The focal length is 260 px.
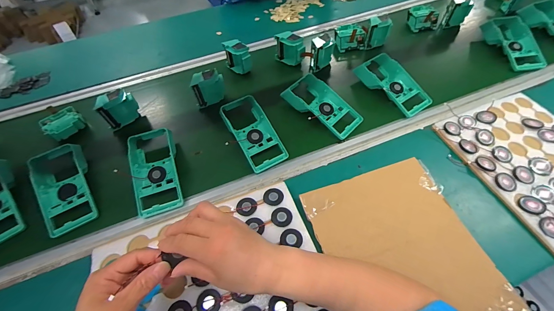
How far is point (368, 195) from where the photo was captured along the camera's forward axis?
48.1cm

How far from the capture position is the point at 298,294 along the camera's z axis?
0.896 ft

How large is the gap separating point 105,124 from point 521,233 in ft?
2.842

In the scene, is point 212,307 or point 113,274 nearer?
point 113,274

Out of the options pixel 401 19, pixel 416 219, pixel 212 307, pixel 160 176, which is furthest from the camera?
pixel 401 19

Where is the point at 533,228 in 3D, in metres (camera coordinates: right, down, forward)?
(0.431, 0.123, 0.429)

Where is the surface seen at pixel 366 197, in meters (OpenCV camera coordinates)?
(0.169, 0.079, 0.479)

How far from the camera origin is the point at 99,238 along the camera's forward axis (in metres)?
0.466

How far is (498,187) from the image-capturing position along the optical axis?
471mm

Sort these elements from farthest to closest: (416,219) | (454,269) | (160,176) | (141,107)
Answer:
(141,107) > (160,176) > (416,219) > (454,269)

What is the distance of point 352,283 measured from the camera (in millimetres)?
293

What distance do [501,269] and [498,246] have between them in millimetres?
37

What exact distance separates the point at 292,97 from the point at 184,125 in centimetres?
28.6

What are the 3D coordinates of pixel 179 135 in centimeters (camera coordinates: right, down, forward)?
(-23.7, -4.8, 62.4)

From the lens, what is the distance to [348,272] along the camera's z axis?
0.297m

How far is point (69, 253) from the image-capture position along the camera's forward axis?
45.6 centimetres

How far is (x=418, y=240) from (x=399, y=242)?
3.1 centimetres

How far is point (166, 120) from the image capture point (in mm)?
667

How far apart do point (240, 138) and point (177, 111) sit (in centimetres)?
23.7

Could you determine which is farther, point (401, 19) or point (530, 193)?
point (401, 19)

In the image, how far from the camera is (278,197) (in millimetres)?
444

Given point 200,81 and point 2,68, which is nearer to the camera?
point 200,81

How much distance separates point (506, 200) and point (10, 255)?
2.965 ft
